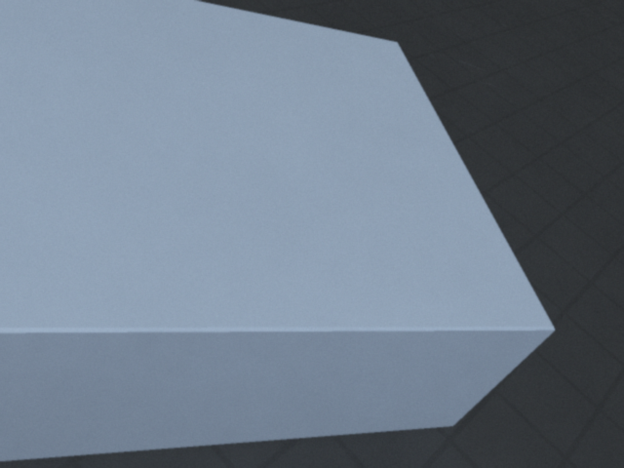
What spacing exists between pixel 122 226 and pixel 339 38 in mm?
158

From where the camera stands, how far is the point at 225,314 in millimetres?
163

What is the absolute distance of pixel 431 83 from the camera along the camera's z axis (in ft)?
1.444

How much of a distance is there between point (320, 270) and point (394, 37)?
0.329 meters

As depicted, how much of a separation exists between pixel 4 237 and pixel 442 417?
0.165 meters

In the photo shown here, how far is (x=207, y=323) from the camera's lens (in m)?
0.159

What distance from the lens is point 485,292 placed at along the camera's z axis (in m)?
0.203

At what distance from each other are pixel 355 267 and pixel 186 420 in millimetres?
69

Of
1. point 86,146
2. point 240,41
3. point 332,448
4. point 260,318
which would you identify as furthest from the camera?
point 240,41

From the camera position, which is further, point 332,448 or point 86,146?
point 332,448

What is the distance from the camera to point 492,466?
0.244 m

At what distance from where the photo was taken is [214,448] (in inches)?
8.30

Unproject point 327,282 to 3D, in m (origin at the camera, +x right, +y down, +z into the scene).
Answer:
(0.004, 0.014, 0.183)

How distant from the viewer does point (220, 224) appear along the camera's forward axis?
183 mm

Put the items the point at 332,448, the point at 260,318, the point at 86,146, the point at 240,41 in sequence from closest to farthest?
the point at 260,318, the point at 86,146, the point at 332,448, the point at 240,41

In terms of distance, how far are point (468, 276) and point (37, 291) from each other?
128mm

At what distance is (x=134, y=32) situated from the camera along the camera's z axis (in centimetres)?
23.4

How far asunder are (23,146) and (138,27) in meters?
0.081

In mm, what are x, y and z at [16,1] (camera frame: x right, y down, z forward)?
(-103, -81, 222)

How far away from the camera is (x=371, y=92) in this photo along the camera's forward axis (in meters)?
0.264

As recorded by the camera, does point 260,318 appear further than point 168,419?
No

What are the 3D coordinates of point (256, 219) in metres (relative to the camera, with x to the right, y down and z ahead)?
(-0.016, -0.004, 0.190)

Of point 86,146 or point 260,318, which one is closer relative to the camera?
point 260,318
